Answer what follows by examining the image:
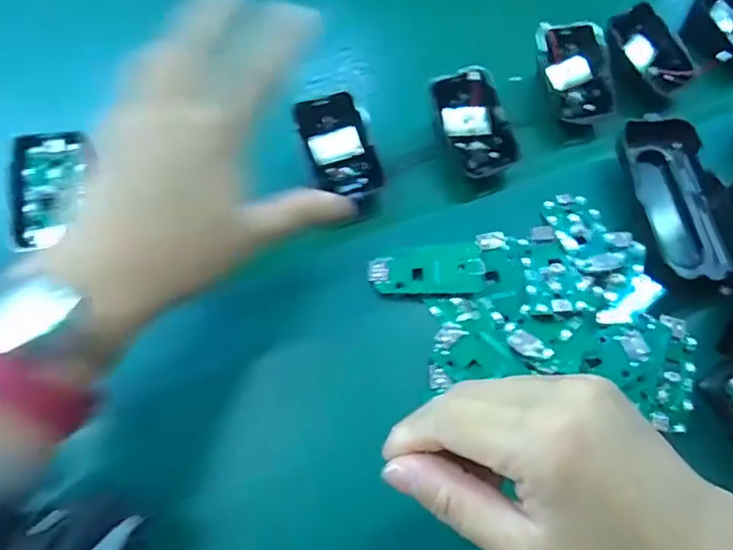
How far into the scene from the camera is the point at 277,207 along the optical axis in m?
0.282

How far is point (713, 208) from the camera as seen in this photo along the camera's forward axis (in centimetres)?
31.4

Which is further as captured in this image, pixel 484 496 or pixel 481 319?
pixel 481 319

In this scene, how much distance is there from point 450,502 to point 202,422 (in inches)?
7.58

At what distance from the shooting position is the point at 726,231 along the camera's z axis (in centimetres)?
30.5

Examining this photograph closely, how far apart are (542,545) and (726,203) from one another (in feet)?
0.803

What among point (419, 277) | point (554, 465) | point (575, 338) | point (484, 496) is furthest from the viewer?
point (419, 277)

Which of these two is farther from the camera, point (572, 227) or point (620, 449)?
point (572, 227)

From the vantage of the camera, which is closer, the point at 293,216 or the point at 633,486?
the point at 633,486

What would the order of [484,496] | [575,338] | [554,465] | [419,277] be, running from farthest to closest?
[419,277], [575,338], [484,496], [554,465]

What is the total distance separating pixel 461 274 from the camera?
1.020 feet

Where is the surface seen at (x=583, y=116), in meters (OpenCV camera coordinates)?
(0.153, -0.112, 0.375)

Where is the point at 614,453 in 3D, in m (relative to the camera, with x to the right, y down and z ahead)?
(0.077, 0.056, 0.164)

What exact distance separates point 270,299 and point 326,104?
130 mm

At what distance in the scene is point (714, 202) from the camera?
31.4 centimetres

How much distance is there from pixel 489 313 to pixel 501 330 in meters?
0.017

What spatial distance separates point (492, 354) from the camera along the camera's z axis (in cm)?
28.6

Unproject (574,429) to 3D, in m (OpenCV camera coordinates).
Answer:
(0.062, 0.046, 0.160)

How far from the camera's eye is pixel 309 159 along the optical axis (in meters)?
0.347

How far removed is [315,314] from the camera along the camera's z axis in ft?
1.226

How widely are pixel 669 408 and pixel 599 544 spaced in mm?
154

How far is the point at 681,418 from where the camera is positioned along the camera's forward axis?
0.281 meters

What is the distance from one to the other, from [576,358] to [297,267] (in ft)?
0.623
